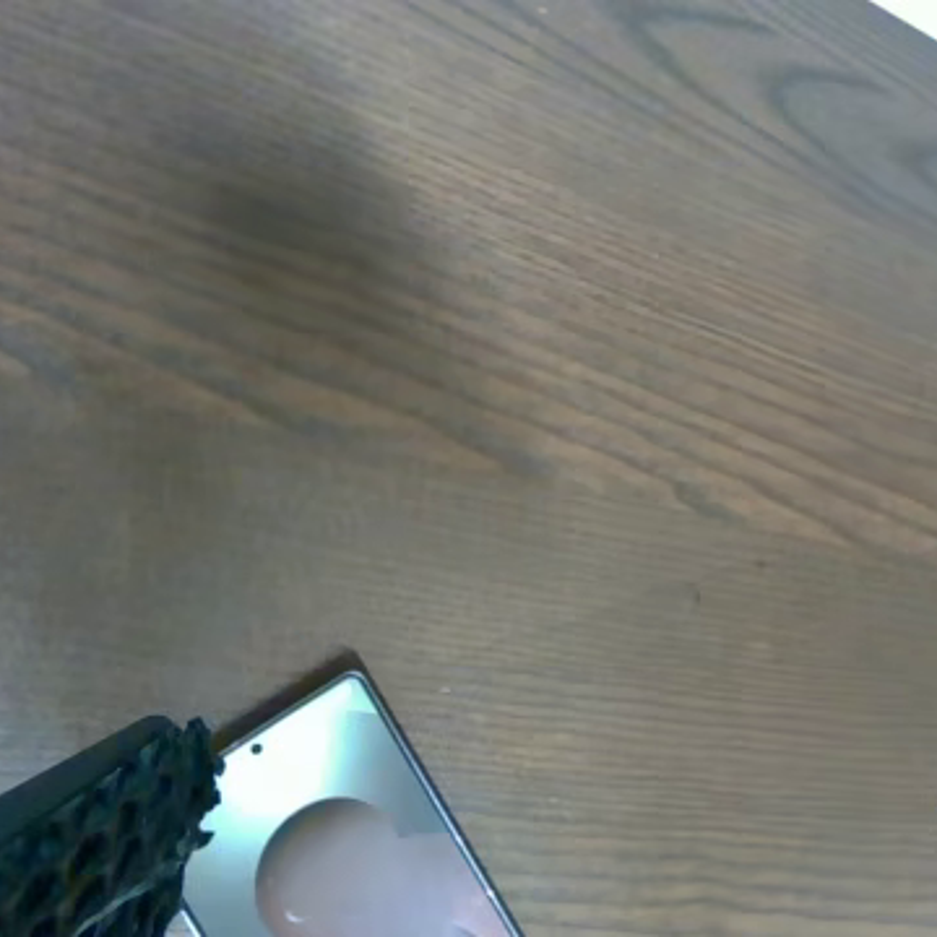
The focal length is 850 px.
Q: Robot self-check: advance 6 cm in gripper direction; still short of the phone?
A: Yep
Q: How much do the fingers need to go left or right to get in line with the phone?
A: Left 7.8 cm
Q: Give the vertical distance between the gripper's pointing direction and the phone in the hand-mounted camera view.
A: Down 15.7 cm
